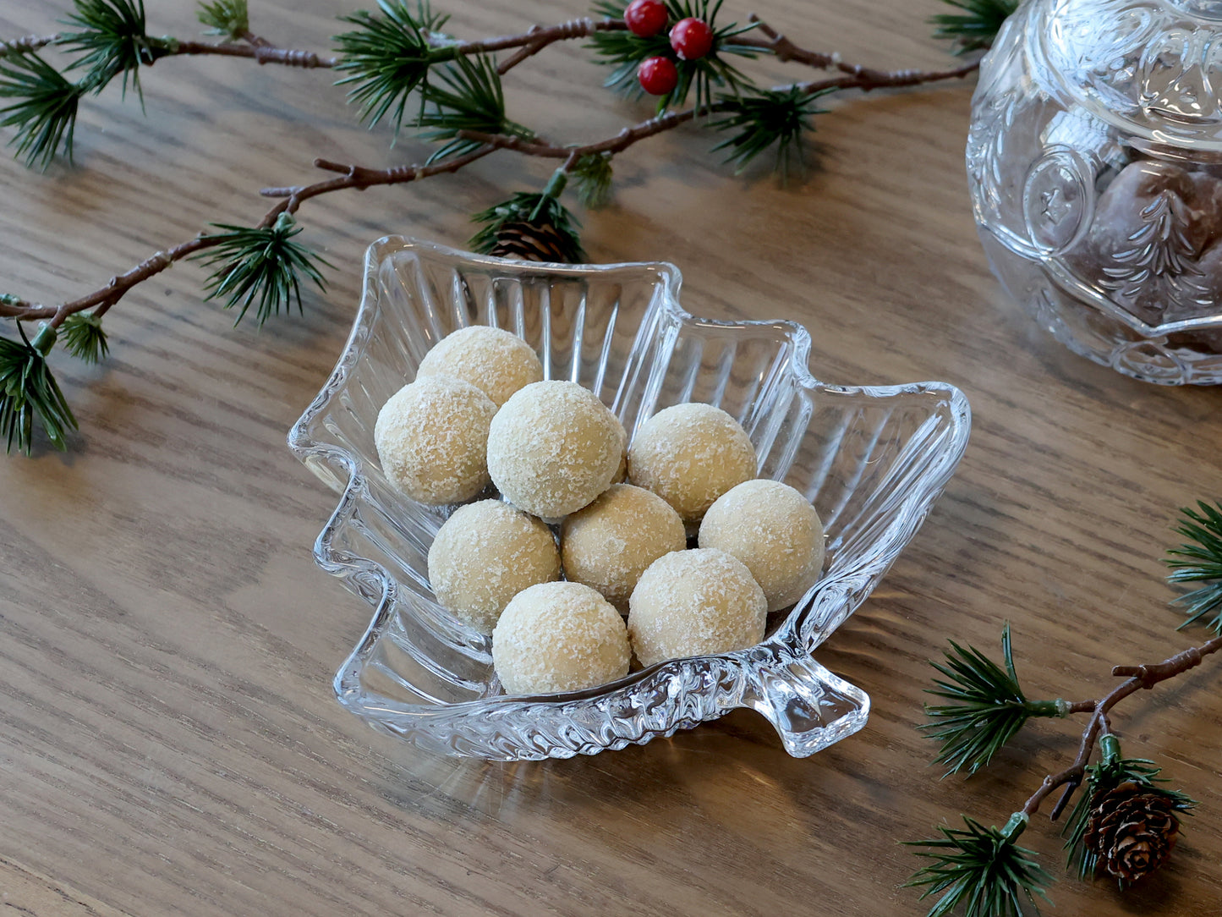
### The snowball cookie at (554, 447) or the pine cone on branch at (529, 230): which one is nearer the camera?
The snowball cookie sits closer.

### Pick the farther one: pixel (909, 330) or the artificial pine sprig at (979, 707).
Pixel (909, 330) is deeper.

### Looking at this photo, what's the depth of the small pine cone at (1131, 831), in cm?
I'd estimate 30.9 cm.

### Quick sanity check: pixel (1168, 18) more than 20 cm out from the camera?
Yes.

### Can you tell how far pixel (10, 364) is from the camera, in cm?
Its depth is about 38.1 cm.

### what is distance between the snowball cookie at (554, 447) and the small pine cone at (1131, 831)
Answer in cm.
Straight line: 13.0 cm.

